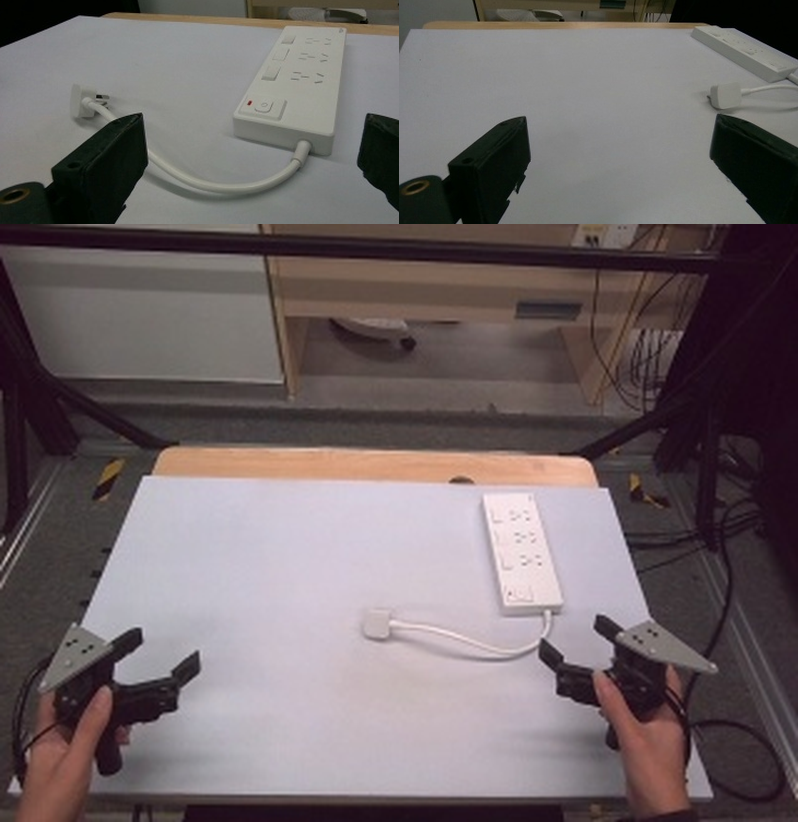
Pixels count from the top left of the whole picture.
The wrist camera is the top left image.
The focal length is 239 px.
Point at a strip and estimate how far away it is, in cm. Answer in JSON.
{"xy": [297, 79], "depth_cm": 24.4}
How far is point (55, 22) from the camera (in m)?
1.141
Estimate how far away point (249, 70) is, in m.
0.315
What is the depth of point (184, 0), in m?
1.639
